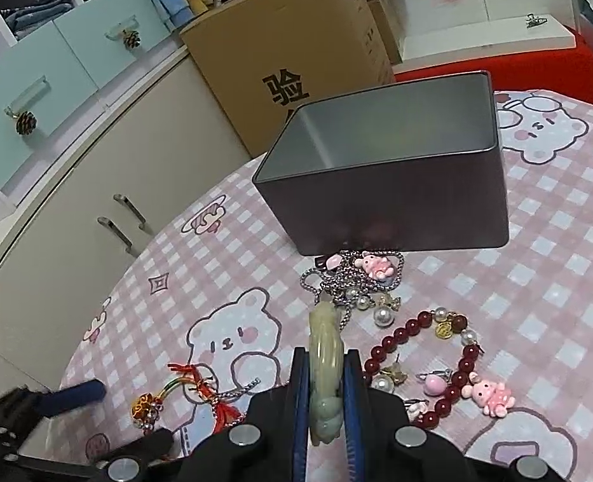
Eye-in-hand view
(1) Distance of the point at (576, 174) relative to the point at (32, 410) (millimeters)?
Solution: 393
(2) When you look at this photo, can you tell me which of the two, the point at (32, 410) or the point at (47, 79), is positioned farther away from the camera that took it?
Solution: point at (47, 79)
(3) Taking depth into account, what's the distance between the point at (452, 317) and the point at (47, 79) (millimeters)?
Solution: 943
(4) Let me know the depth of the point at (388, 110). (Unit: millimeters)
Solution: 257
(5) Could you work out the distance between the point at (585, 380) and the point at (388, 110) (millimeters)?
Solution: 208
